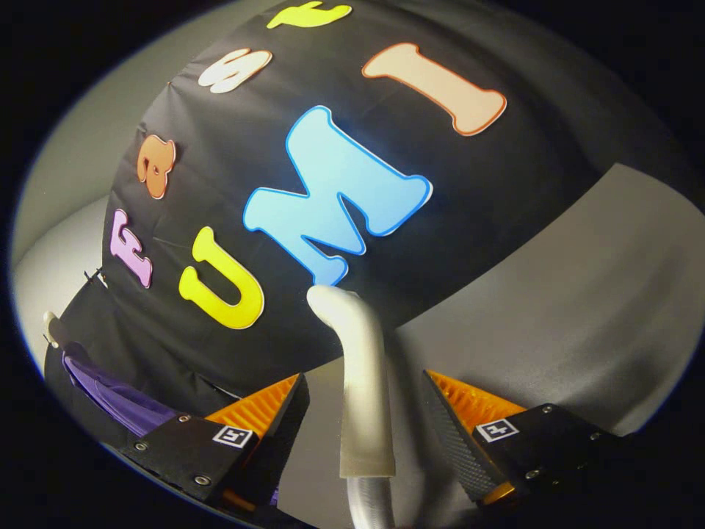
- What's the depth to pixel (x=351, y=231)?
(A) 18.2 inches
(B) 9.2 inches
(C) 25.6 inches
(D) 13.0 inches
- (A)
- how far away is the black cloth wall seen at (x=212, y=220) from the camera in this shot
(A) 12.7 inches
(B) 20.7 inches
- (B)
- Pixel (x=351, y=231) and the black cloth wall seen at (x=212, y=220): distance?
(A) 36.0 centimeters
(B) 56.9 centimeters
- (A)
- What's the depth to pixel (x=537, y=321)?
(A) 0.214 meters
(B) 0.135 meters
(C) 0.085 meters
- (B)
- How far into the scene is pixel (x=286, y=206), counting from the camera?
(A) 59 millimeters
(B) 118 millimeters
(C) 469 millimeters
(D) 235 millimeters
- (C)
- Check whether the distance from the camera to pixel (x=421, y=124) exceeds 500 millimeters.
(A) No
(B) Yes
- (A)
